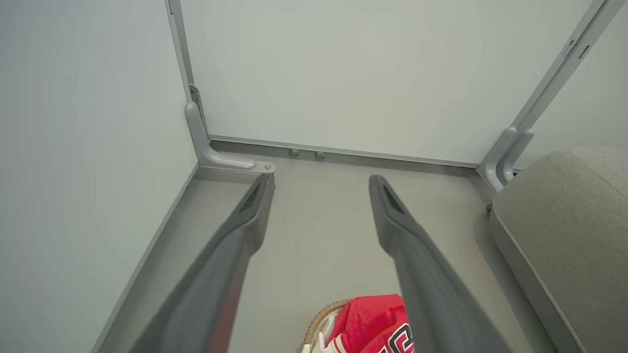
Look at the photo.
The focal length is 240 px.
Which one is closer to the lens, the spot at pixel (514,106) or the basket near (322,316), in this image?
the basket near (322,316)
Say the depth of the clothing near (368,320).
32.5cm
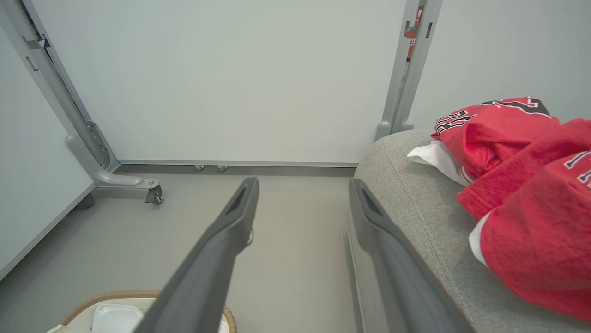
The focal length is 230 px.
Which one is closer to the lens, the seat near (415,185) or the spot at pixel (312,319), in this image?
the seat near (415,185)
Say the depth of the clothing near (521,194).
15.9cm
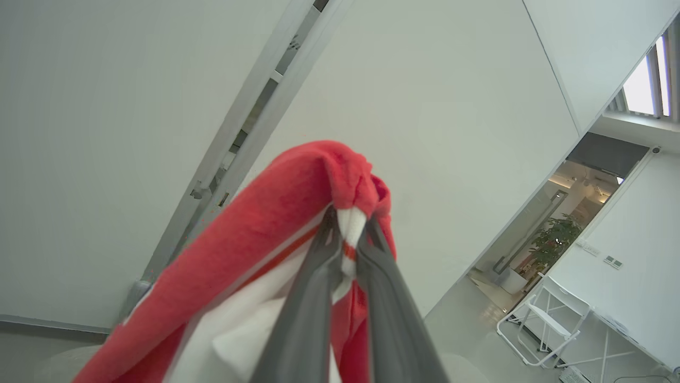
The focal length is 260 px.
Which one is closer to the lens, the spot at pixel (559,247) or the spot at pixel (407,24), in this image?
the spot at pixel (407,24)
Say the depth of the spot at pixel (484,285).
398.0cm
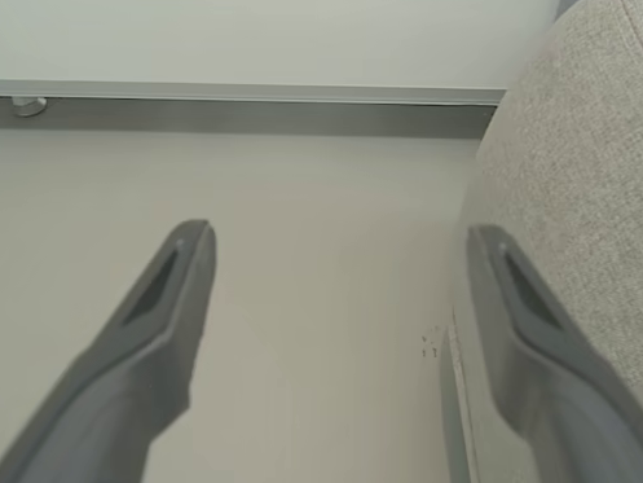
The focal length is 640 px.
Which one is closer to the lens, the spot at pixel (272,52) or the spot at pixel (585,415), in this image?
the spot at pixel (585,415)
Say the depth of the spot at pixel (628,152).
22.0cm
